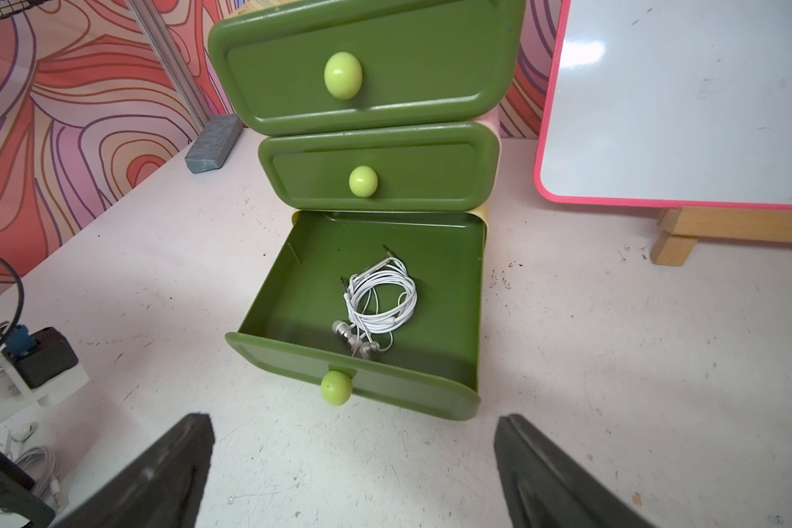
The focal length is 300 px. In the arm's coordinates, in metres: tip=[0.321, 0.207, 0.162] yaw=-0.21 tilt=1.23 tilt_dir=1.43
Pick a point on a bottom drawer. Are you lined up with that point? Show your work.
Bottom drawer: pixel (421, 378)
Spot straight below the gripper: (400, 502)
Gap right in the picture ≈ 0.024 m
Gap up in the picture ≈ 0.054 m
Picture right, in the arm's axes = (cos(yaw), sin(yaw)) = (cos(-0.21), sin(-0.21)) = (0.978, -0.208)
Picture up, in the arm's axes = (-sin(yaw), cos(yaw)) = (0.208, 0.978)
Move = gap right × picture right + gap up × picture up = 0.024 × (0.978, -0.208) + 0.054 × (0.208, 0.978) = (0.035, 0.048) m
New position = tip + move = (0.321, 0.207) + (0.035, 0.048) = (0.356, 0.255) m
Distance to move = √(0.035² + 0.048²) = 0.059 m
Lined up (within 0.02 m)? 0.059 ≥ 0.02, so no
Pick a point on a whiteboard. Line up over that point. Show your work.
Whiteboard: pixel (670, 111)
Spot straight below the gripper: (400, 502)
Gap right in the picture ≈ 0.236 m
Gap up in the picture ≈ 0.207 m
Picture right, in the arm's axes = (cos(yaw), sin(yaw)) = (cos(-0.21), sin(-0.21)) = (0.978, -0.208)
Picture up, in the arm's axes = (-sin(yaw), cos(yaw)) = (0.208, 0.978)
Move = gap right × picture right + gap up × picture up = 0.236 × (0.978, -0.208) + 0.207 × (0.208, 0.978) = (0.274, 0.153) m
New position = tip + move = (0.321, 0.207) + (0.274, 0.153) = (0.595, 0.360) m
Distance to move = √(0.274² + 0.153²) = 0.314 m
Lined up already (within 0.02 m)? 0.314 ≥ 0.02, so no
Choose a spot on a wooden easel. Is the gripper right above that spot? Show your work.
Wooden easel: pixel (685, 224)
Spot straight below the gripper: (400, 502)
Gap right in the picture ≈ 0.252 m
Gap up in the picture ≈ 0.160 m
Picture right, in the arm's axes = (cos(yaw), sin(yaw)) = (cos(-0.21), sin(-0.21)) = (0.978, -0.208)
Picture up, in the arm's axes = (-sin(yaw), cos(yaw)) = (0.208, 0.978)
Move = gap right × picture right + gap up × picture up = 0.252 × (0.978, -0.208) + 0.160 × (0.208, 0.978) = (0.280, 0.104) m
New position = tip + move = (0.321, 0.207) + (0.280, 0.104) = (0.601, 0.311) m
Distance to move = √(0.280² + 0.104²) = 0.299 m
Lined up (within 0.02 m)? 0.299 ≥ 0.02, so no
